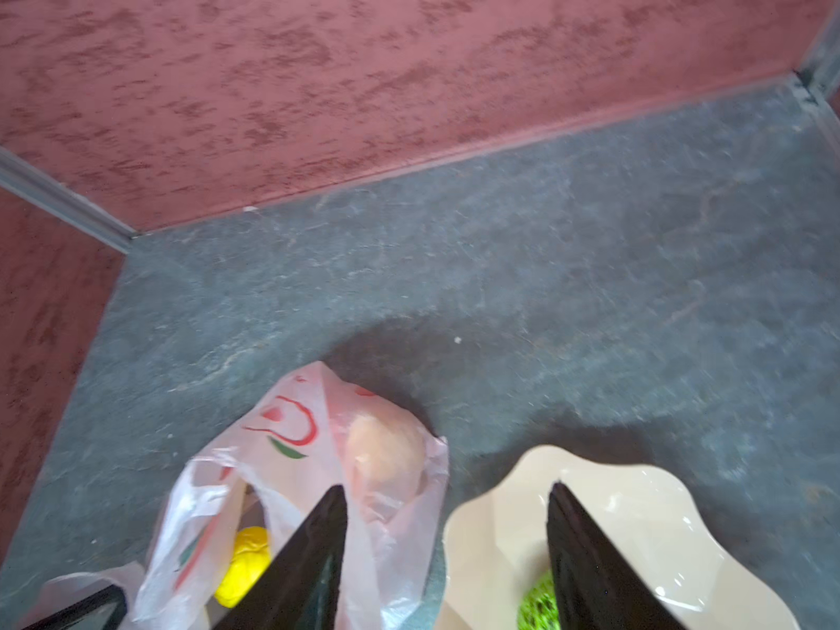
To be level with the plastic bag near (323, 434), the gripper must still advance 5.6 in.
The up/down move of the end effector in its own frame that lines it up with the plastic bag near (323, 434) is 4.7 in down.
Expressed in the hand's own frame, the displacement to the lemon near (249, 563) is 6.9 in left, 10.2 in down and 5.2 in forward.
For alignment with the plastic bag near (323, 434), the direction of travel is left.
